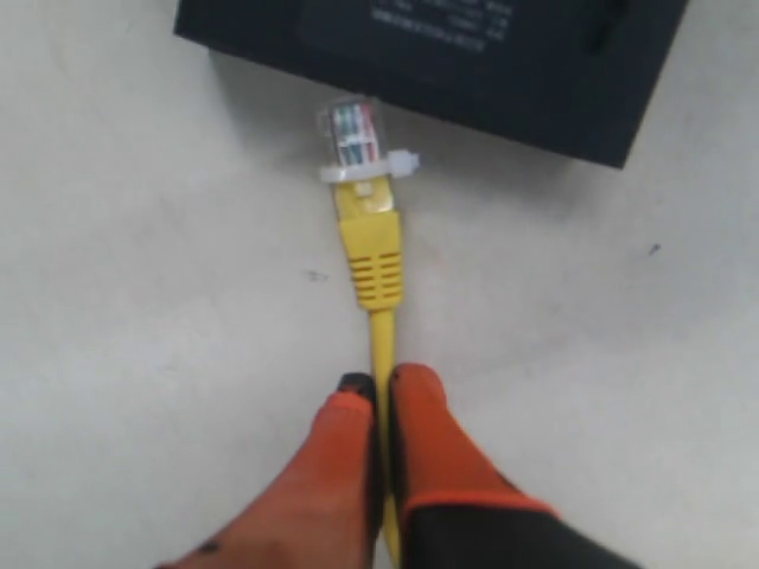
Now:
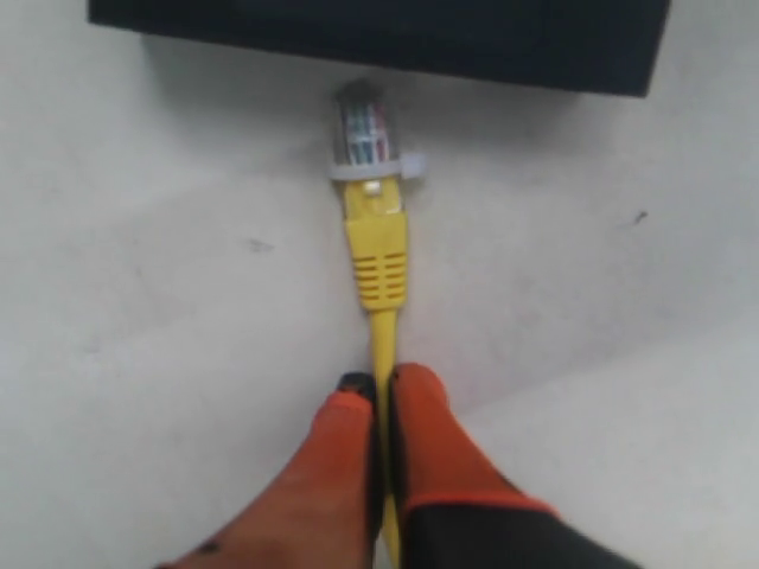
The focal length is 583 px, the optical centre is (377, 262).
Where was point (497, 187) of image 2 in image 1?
[523, 233]
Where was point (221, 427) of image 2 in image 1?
[280, 448]
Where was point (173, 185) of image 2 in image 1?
[244, 235]
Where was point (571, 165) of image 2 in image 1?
[588, 212]
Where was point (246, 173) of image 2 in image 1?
[305, 224]
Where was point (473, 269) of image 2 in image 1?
[504, 305]
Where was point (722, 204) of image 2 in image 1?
[728, 244]
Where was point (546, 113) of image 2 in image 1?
[564, 168]
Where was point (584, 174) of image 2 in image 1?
[600, 220]
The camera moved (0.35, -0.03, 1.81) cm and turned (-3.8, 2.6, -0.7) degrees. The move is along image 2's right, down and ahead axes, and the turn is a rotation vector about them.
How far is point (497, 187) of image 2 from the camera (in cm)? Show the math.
Match in image 1: (523, 233)
Lens distortion: small
With the camera's turn undone = (523, 233) rotated by (3.8, -2.6, 0.7) degrees = (496, 196)
Shift in y = 196 - 187 = 9 px, too small to triangulate
Depth by eye: about 12.4 cm
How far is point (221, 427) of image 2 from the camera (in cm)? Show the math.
Match in image 1: (280, 448)
Lens distortion: small
With the camera's turn undone = (280, 448) rotated by (3.8, -2.6, 0.7) degrees = (253, 406)
Shift in x = 253 - 221 = 32 px
Pixels from centre = 253 - 377 = -124 px
Depth = (focal length * move right - pixels from centre * move ahead) / shift = (583 * 0.35 - (-124) * 1.81) / 32 = (204.05 - (-224.44)) / 32 = 428.49 / 32 = 13.4 cm
